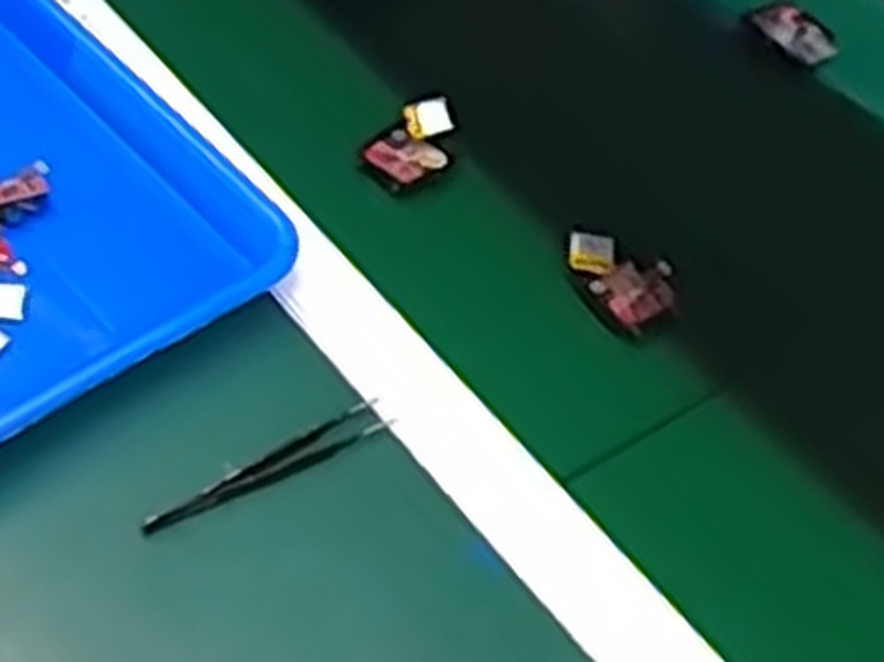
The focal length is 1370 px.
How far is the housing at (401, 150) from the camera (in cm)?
68.8
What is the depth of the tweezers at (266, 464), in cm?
56.6
